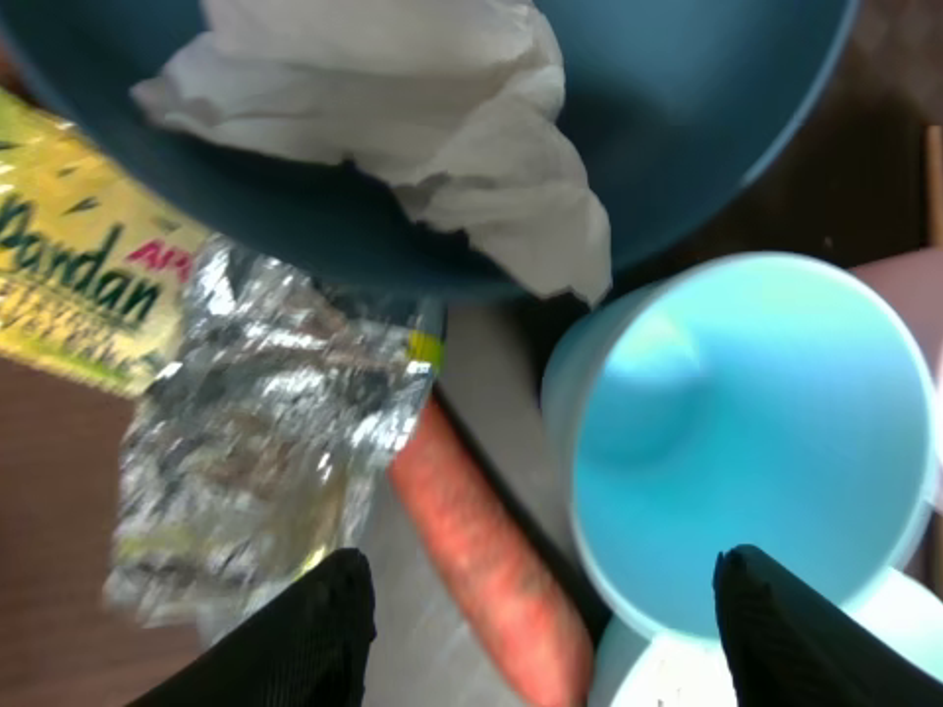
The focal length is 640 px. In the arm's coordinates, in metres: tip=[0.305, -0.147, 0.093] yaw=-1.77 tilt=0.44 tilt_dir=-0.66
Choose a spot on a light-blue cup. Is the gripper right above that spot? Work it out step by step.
Light-blue cup: pixel (735, 385)
Going straight down, the gripper lands at: (475, 443)
Error right in the image ≈ 0.073 m
Error up in the image ≈ 0.020 m
Image right, in the arm's axes = (cos(yaw), sin(yaw)) = (cos(-1.77), sin(-1.77)) = (-0.198, -0.980)
Image up, in the arm's axes = (-sin(yaw), cos(yaw)) = (0.980, -0.198)
Move = error right × image right + error up × image up = 0.073 × (-0.198, -0.980) + 0.020 × (0.980, -0.198) = (0.005, -0.075) m
New position = tip + move = (0.305, -0.147) + (0.005, -0.075) = (0.310, -0.222) m
Distance to move = √(0.005² + (-0.075)²) = 0.075 m
Lined up (within 0.02 m)? 0.075 ≥ 0.02, so no
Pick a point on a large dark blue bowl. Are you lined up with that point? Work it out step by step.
Large dark blue bowl: pixel (696, 71)
Going straight down, the gripper lands at: (475, 443)
Error right in the image ≈ 0.058 m
Error up in the image ≈ 0.107 m
Image right, in the arm's axes = (cos(yaw), sin(yaw)) = (cos(-1.77), sin(-1.77)) = (-0.198, -0.980)
Image up, in the arm's axes = (-sin(yaw), cos(yaw)) = (0.980, -0.198)
Move = error right × image right + error up × image up = 0.058 × (-0.198, -0.980) + 0.107 × (0.980, -0.198) = (0.093, -0.078) m
New position = tip + move = (0.305, -0.147) + (0.093, -0.078) = (0.398, -0.225) m
Distance to move = √(0.093² + (-0.078)²) = 0.121 m
Lined up (within 0.02 m)? 0.121 ≥ 0.02, so no
